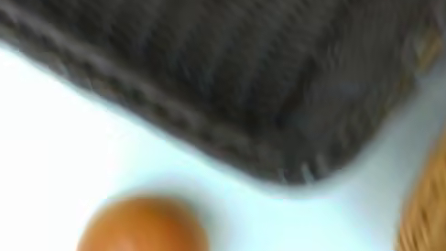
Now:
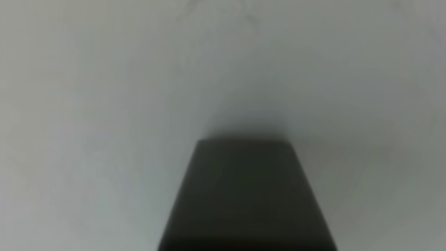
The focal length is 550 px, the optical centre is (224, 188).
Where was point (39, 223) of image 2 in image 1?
out of view
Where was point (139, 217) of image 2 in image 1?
out of view
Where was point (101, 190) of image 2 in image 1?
out of view
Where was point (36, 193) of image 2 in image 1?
out of view
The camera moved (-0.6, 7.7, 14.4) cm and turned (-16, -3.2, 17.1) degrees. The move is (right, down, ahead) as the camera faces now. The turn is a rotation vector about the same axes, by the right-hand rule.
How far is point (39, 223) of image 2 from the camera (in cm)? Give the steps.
In image 1: out of view, so can't triangulate
Estimated depth ≈ 21.0 cm
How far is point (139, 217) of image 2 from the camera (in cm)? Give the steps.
In image 1: out of view, so can't triangulate
Estimated depth ≈ 21.0 cm
